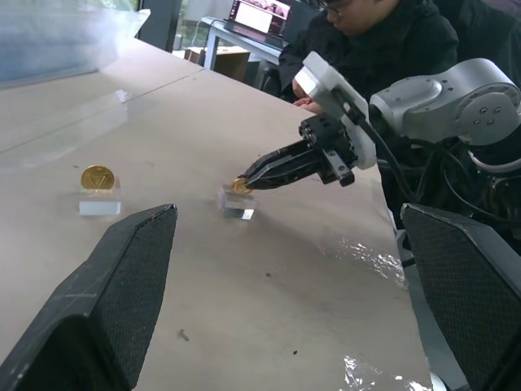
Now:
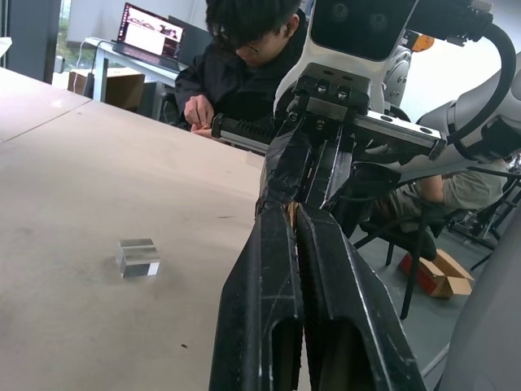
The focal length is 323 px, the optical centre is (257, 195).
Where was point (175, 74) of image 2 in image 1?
[279, 51]
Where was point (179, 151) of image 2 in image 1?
[278, 118]
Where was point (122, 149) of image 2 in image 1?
[228, 111]
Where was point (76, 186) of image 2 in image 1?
[189, 137]
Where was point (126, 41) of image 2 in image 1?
[237, 19]
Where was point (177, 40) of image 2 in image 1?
[284, 18]
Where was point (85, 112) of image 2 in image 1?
[199, 78]
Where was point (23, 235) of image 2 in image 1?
[148, 167]
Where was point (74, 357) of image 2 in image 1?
[182, 261]
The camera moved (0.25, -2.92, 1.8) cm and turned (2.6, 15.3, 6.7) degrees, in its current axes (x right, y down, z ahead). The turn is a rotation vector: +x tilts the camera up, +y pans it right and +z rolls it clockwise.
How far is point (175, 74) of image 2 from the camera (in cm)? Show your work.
Match in image 1: (279, 51)
Lens distortion: small
Without the rotation = (279, 51) rotated by (-2.6, -15.3, -6.7) degrees = (176, 69)
Parallax in y = 69 - 74 = -5 px, too small to triangulate
Depth ≈ 129.6 cm
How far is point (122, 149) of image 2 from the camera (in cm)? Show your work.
Match in image 1: (228, 111)
Lens distortion: small
Without the rotation = (228, 111) rotated by (-2.6, -15.3, -6.7) degrees = (128, 131)
Parallax in y = 131 - 149 = -18 px
Pixels from centre = 131 - 195 = -64 px
Depth = (focal length · move down - pixels from centre · move ahead) / parallax = (323 · (-2.92) - (-64) · 1.8) / (-18) = (-943.16 - (-115.2)) / (-18) = -827.96 / (-18) = 46.0 cm
